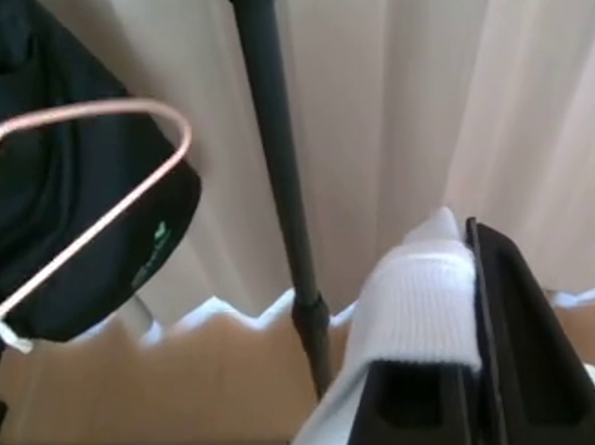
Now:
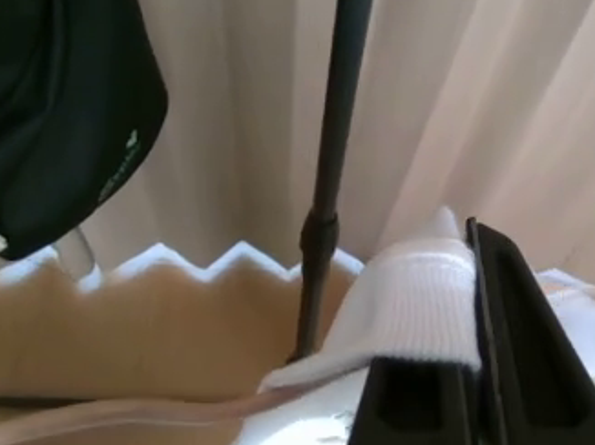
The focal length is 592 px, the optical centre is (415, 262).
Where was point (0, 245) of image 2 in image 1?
[27, 348]
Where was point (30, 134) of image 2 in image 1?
[43, 245]
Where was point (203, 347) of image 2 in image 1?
[259, 393]
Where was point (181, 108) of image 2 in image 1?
[212, 177]
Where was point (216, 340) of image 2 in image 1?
[270, 385]
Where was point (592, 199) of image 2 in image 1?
out of view
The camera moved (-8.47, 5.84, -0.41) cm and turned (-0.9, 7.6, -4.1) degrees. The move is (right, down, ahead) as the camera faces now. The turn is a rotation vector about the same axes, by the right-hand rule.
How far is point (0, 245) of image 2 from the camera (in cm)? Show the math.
Match in image 1: (27, 348)
Lens distortion: too large to triangulate
Depth by eye ≈ 52.3 cm
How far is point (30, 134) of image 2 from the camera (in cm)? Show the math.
Match in image 1: (43, 245)
Lens distortion: small
Without the rotation = (43, 245) rotated by (0.9, -7.6, 4.1) degrees = (-75, 201)
Parallax in x = -75 - 30 = -105 px
Pixels from centre = -75 - 415 = -490 px
Depth = (focal length × move right - pixels from centre × move ahead) / parallax = (592 × (-8.47) - (-490) × (-0.41)) / (-105) = (-5014.24 - 200.9) / (-105) = -5215.14 / (-105) = 49.7 cm
